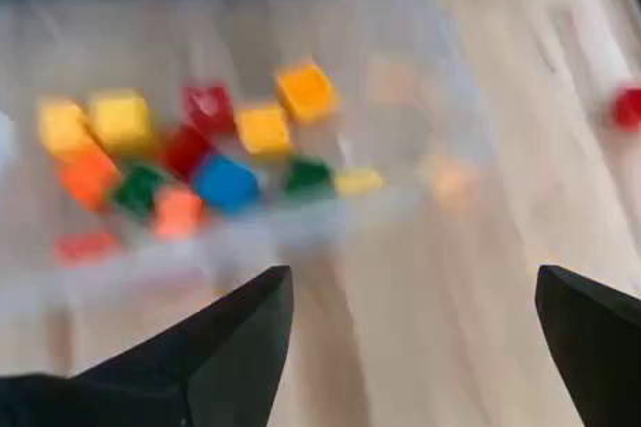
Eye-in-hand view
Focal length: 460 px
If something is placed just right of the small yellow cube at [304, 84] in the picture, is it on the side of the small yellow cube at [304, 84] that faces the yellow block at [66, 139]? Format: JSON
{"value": "no"}
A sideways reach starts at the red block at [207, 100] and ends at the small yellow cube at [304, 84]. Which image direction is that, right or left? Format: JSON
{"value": "right"}
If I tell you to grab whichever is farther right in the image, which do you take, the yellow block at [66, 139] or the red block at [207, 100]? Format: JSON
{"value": "the red block"}
